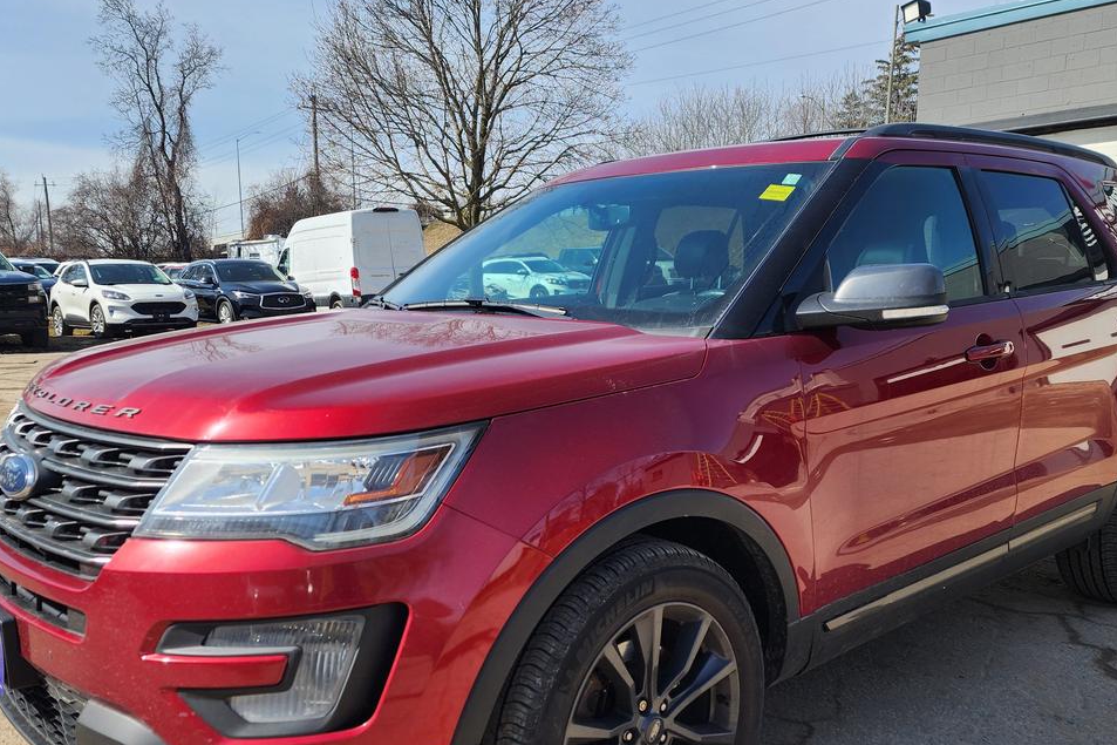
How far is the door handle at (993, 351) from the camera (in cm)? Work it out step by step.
Endpoints: (965, 357), (1015, 348)
Actual span ~ 14.3 cm
Span in pixels = sqrt((1015 - 965)**2 + (357 - 348)**2) = 51 px
Focal length ~ 1000 px
Distance from the camera = focal length * actual span / span in pixels = 1000 * 14.3 / 51 = 280.4 cm
